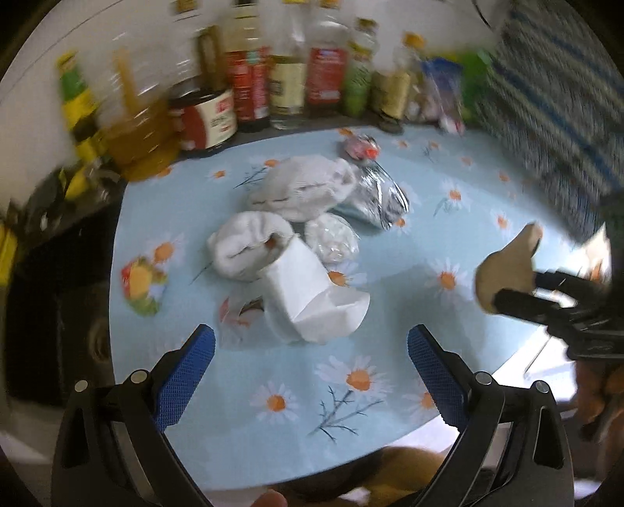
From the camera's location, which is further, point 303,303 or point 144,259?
point 144,259

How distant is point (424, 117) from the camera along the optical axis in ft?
1.389

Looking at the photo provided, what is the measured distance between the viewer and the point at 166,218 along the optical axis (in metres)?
0.262

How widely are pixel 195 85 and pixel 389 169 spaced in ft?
0.996

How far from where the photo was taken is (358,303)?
0.558ft

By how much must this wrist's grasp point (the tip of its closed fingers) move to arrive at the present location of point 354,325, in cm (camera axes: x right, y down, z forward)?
(3.0, 1.2, 3.8)

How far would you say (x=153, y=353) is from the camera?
0.606 ft

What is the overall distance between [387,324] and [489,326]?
134 millimetres

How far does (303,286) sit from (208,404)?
138mm

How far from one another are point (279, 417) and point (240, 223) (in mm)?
169

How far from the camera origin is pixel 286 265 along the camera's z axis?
154mm

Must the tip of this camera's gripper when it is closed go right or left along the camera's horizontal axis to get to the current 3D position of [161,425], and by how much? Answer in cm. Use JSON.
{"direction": "left", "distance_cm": 5.0}

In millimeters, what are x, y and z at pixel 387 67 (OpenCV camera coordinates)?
(133, -347, 314)

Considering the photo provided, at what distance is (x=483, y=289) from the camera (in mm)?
142

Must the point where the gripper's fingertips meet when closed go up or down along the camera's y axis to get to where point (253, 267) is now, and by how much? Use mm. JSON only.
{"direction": "up", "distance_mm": 29}

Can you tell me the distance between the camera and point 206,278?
0.228m

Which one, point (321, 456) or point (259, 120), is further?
point (259, 120)

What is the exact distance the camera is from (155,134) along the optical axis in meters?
0.262

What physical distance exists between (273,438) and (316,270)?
14.7 centimetres

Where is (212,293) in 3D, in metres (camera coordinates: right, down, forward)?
(-0.099, 0.032, 0.221)

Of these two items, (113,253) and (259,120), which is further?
(259,120)

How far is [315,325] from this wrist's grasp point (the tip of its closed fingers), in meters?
0.035

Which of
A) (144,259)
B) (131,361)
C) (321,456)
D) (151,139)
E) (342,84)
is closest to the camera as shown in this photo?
(321,456)

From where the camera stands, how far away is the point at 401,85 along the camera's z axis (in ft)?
0.966

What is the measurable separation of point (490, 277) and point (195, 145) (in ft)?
1.259

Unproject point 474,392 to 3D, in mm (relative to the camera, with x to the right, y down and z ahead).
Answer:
(55, 45, 60)

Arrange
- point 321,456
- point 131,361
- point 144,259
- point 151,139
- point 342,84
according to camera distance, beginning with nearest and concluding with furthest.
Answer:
point 321,456 < point 131,361 < point 144,259 < point 151,139 < point 342,84
